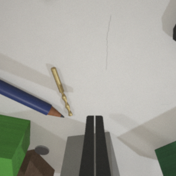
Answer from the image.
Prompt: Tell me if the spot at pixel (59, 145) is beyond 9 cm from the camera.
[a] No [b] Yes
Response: b

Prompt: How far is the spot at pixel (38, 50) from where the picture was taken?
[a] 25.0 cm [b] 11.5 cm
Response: b

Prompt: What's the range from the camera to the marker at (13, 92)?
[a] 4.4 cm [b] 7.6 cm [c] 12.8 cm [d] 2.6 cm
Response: c

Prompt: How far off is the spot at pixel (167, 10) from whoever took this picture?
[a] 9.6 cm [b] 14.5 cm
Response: a

